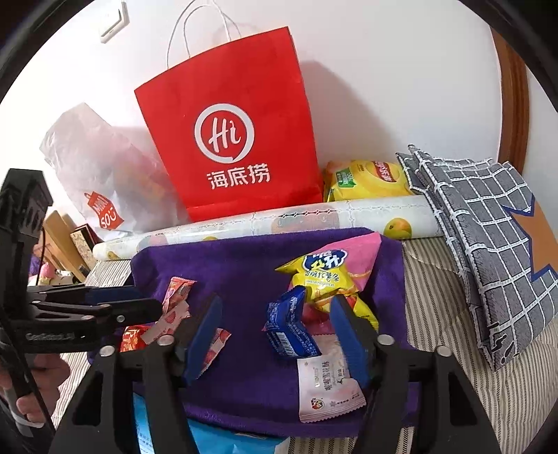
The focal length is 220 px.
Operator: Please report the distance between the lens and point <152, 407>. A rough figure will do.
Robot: Roughly 4 cm.
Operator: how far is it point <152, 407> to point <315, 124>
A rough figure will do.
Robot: That's roughly 39 cm.
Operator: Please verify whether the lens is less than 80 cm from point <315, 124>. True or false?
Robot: True
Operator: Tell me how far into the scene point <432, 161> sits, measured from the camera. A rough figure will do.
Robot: Maybe 22 cm.
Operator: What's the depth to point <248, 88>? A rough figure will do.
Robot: Somewhere near 20 cm.
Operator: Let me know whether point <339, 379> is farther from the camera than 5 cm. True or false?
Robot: True
